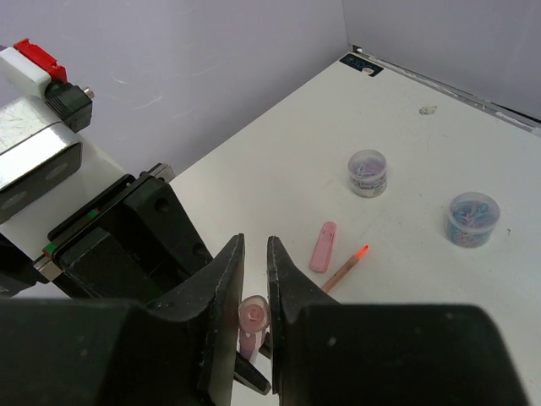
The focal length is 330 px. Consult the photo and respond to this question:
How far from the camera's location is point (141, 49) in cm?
57.0

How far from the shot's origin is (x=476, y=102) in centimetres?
59.5

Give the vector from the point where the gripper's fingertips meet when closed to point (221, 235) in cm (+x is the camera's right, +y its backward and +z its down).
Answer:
(-8.2, -44.3, 3.3)

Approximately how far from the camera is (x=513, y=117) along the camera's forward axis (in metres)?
0.558

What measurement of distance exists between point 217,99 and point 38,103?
623mm

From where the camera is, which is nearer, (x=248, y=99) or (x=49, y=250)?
(x=49, y=250)

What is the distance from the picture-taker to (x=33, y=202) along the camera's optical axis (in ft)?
0.471

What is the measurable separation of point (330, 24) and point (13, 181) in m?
0.793

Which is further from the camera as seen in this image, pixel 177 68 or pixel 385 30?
pixel 385 30

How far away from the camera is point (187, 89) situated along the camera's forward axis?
65.9 centimetres

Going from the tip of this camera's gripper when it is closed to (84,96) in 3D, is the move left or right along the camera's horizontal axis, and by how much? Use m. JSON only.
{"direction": "left", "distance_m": 0.068}

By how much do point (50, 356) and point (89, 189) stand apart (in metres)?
0.147

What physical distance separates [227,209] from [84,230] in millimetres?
470

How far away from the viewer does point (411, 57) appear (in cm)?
68.0

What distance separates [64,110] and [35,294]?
671 millimetres

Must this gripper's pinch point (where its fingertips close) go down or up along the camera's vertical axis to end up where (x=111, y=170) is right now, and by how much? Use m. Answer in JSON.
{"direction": "up", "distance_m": 0.035}

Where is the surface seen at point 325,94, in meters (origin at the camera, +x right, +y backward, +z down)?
(0.119, -0.716, -0.246)

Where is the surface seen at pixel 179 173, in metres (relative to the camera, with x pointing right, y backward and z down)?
(-0.211, -0.766, -0.079)

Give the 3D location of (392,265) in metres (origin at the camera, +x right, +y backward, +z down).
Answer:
(0.175, -0.473, 0.082)

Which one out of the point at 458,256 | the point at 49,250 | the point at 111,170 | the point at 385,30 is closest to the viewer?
the point at 49,250

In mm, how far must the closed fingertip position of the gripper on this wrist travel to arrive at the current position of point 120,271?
65

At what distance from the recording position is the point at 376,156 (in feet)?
1.704

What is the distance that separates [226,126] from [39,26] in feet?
1.234

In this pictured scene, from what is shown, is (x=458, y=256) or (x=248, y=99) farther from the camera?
(x=248, y=99)

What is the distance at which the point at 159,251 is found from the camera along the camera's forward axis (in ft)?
0.585

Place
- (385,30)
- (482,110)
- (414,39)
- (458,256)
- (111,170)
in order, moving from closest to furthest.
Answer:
(111,170) → (458,256) → (482,110) → (414,39) → (385,30)

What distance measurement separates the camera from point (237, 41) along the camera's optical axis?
0.657 meters
